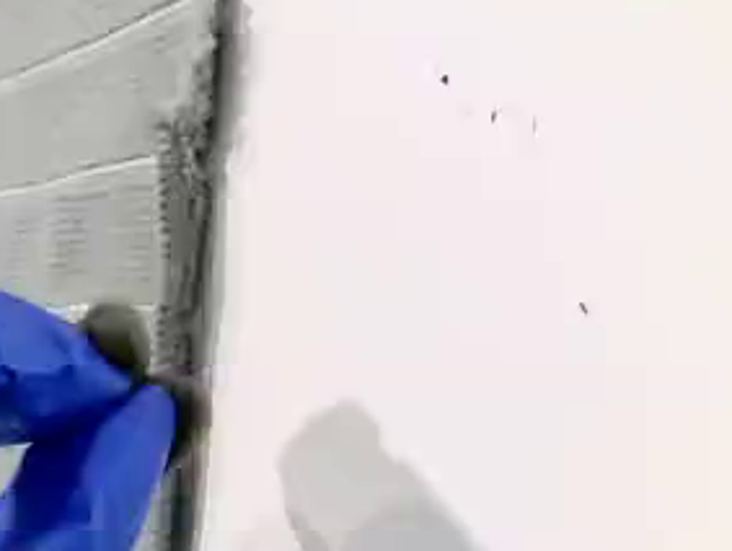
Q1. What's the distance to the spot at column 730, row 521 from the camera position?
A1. About 0.105 metres.

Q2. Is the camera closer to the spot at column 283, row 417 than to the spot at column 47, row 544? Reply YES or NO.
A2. NO.

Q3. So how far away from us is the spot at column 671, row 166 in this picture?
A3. About 0.115 metres.

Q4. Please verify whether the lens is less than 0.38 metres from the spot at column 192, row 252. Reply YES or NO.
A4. YES.

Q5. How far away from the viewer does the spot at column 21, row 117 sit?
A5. About 0.233 metres.

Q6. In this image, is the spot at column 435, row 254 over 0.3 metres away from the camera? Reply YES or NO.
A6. NO.

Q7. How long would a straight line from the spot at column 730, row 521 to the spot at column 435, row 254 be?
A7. About 0.046 metres.

